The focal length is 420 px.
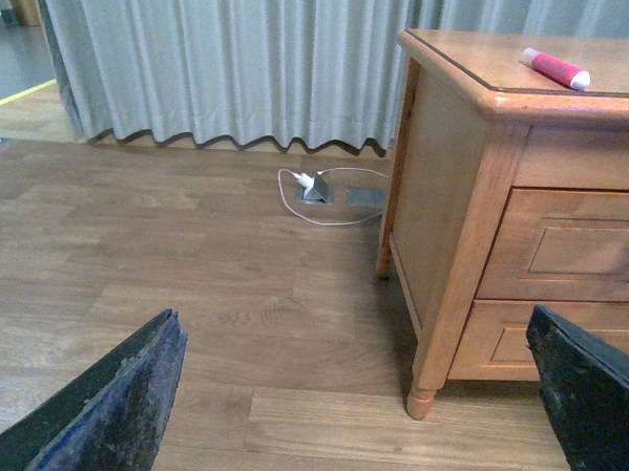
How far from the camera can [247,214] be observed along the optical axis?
3.906 ft

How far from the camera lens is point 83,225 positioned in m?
1.114

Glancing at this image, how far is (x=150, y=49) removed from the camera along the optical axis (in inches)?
55.09

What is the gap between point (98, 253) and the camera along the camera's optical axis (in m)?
1.011

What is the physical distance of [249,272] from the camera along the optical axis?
97.6cm

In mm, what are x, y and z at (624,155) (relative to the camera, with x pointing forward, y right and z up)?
(400, 295, 76)

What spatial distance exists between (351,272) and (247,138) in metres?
0.815

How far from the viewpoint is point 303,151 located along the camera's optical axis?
161.0 cm

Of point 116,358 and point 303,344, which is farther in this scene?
point 303,344

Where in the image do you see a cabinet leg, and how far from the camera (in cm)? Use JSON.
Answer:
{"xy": [422, 402], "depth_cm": 62.9}

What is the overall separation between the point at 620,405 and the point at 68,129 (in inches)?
79.40

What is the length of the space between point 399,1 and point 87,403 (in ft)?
4.938

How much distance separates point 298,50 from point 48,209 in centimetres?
91.6

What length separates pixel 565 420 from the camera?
0.284ft

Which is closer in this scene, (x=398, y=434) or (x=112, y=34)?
(x=398, y=434)

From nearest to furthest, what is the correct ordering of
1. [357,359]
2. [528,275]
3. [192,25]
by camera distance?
[528,275] < [357,359] < [192,25]

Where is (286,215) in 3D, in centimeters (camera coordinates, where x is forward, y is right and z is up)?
(119.4, -8.1, 5.6)

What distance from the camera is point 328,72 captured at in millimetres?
1436

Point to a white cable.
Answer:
[306,180]

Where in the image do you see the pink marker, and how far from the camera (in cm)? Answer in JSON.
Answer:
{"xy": [553, 68], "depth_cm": 40.1}
